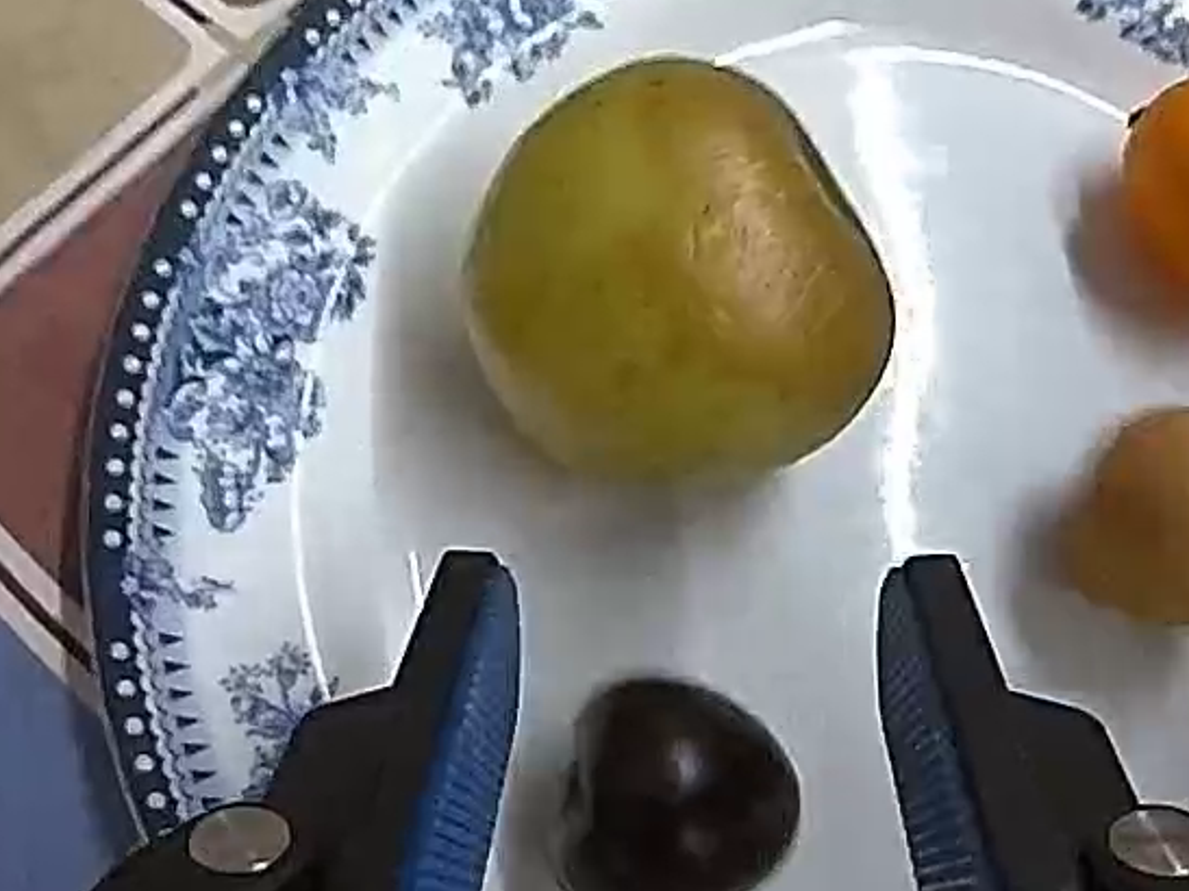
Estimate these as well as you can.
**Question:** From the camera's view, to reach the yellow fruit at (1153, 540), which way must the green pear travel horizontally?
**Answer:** right

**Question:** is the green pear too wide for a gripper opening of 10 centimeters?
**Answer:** No.

